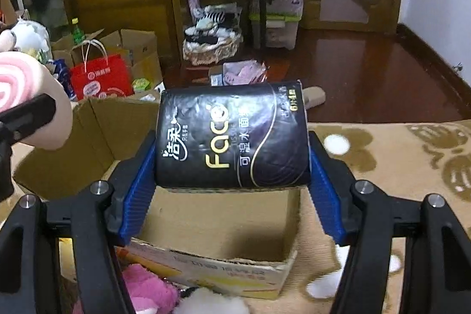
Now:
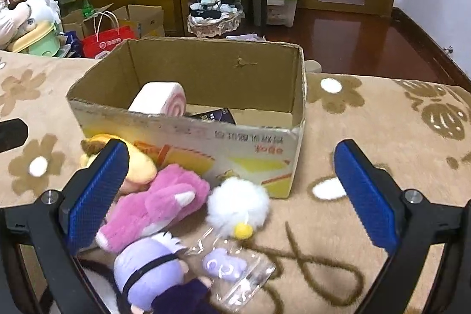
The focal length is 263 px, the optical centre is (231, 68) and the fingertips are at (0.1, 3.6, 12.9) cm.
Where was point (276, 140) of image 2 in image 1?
[255, 272]
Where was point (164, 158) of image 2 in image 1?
[125, 256]
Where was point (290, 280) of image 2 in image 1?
out of view
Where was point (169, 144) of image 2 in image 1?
[129, 251]
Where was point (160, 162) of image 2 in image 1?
[121, 260]
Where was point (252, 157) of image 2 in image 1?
[226, 277]
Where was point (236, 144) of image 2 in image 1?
[204, 269]
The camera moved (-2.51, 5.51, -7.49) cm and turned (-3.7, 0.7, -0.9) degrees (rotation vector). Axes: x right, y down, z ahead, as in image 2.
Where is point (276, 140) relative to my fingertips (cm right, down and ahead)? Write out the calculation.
In image 1: (255, 272)
Lens distortion: too large to triangulate
Estimated depth ~ 20.2 cm
Right of the camera ~ 3.5 cm
Down from the camera ~ 5.7 cm
Offset = (right, down, depth) - fingertips = (3.5, 5.7, 20.2) - (0.1, 3.6, 12.9) = (3.4, 2.1, 7.3) cm
Would closing now pinch that exact spot? no
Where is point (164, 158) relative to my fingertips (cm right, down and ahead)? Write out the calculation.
In image 1: (125, 256)
Lens distortion: too large to triangulate
Estimated depth ~ 24.9 cm
Right of the camera ~ -6.8 cm
Down from the camera ~ 9.1 cm
Offset = (right, down, depth) - fingertips = (-6.8, 9.1, 24.9) - (0.1, 3.6, 12.9) = (-6.9, 5.5, 12.0) cm
Would closing now pinch that exact spot? no
